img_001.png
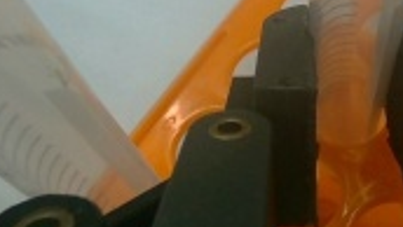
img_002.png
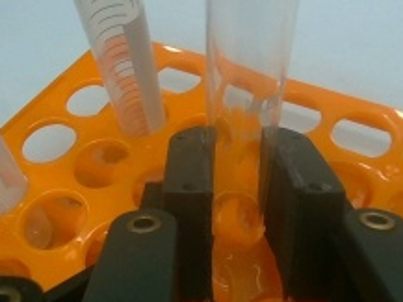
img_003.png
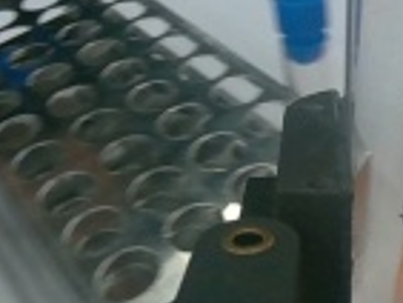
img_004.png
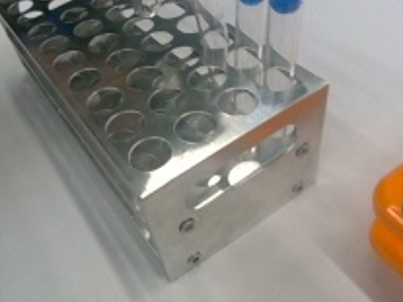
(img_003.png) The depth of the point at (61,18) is 31 cm.
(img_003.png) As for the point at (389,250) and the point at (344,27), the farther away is the point at (344,27).
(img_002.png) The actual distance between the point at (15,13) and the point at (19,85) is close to 8 cm.
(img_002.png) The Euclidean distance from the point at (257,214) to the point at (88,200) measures 5 cm.
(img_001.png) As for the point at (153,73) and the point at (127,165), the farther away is the point at (153,73).
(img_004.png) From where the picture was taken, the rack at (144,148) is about 18 cm away.
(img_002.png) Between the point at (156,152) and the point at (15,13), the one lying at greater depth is the point at (15,13).
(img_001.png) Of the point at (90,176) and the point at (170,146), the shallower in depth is the point at (90,176).
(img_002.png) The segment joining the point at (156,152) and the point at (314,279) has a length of 6 cm.
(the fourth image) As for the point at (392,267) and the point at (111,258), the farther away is the point at (111,258).
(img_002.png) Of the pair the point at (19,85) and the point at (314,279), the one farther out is the point at (19,85).
